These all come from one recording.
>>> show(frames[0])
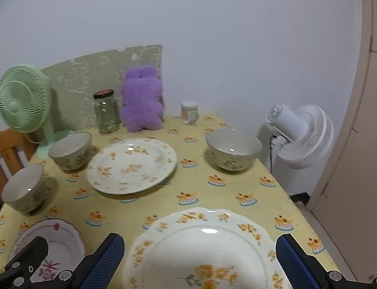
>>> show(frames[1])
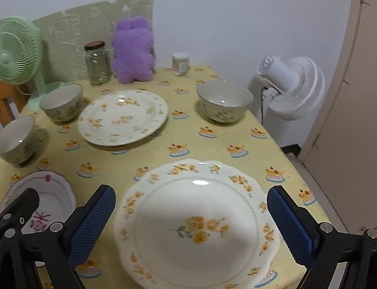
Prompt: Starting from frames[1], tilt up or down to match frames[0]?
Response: Up

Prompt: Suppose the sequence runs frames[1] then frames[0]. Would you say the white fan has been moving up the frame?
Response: No

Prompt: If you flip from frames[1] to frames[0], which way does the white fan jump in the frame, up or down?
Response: Down

